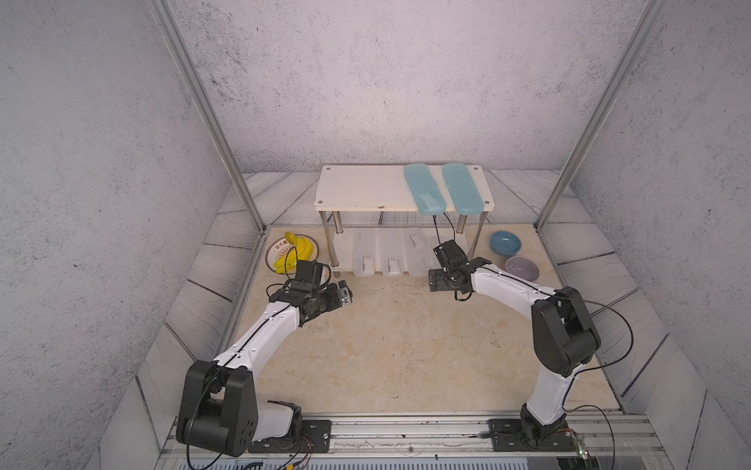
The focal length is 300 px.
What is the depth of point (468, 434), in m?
0.759
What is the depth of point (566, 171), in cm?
105.5
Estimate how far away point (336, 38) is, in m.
0.777
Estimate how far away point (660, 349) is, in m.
0.741
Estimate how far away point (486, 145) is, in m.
1.006
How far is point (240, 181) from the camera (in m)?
1.081
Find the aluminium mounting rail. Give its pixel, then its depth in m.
(469, 441), 0.744 m
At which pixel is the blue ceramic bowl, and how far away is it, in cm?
(504, 243), 114.8 cm
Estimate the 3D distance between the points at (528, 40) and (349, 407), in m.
1.090
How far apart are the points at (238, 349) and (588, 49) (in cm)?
109.6
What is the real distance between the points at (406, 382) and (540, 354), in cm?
42.1
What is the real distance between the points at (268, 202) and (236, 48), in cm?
53.3
